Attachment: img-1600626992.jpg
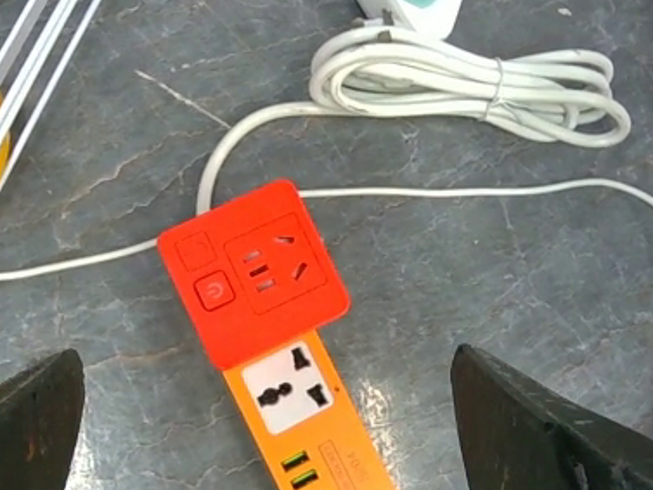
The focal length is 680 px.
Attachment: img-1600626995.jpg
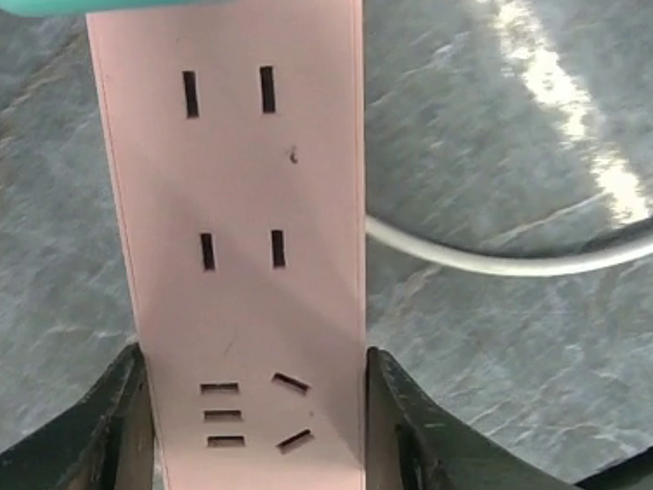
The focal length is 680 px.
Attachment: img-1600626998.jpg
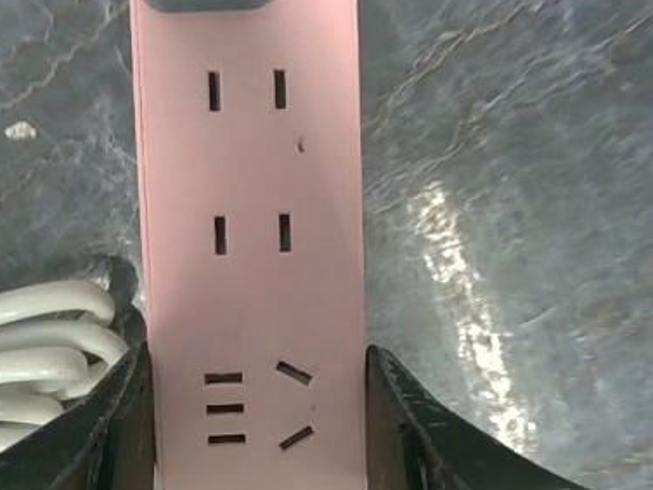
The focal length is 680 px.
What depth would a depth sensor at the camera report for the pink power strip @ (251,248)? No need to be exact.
132 mm, roughly.
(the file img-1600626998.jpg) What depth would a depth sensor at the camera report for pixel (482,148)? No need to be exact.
Its depth is about 179 mm.
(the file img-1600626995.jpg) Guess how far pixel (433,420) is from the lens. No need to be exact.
Around 103 mm.
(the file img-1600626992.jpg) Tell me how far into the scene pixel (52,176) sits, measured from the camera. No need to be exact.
I'd say 340 mm.
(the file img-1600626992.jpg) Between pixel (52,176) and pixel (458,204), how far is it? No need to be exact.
roughly 217 mm
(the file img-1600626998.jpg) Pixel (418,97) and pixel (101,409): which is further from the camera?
Pixel (418,97) is deeper.
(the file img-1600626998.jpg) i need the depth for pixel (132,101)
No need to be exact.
That's 175 mm.
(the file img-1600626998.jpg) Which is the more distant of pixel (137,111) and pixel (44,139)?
Pixel (44,139), by depth.
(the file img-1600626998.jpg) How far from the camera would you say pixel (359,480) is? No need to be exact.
The camera is 139 mm from pixel (359,480).
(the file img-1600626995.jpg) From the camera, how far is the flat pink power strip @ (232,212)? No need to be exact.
Roughly 122 mm from the viewpoint.
